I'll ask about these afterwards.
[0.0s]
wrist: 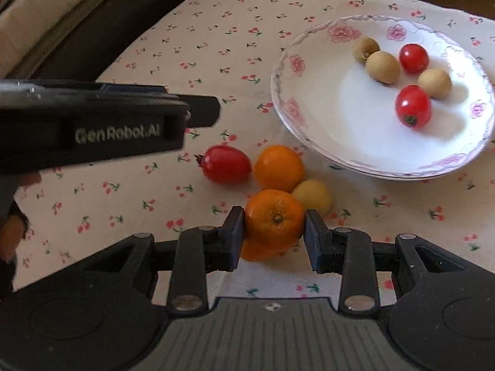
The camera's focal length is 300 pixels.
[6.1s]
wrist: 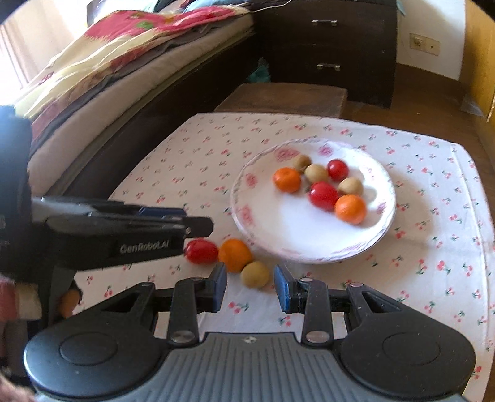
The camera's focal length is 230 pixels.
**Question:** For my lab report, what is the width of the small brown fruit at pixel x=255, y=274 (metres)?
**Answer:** 0.028 metres

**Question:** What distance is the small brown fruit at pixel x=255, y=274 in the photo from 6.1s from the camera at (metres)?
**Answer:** The small brown fruit at pixel x=255, y=274 in the photo from 6.1s sits about 0.208 metres away.

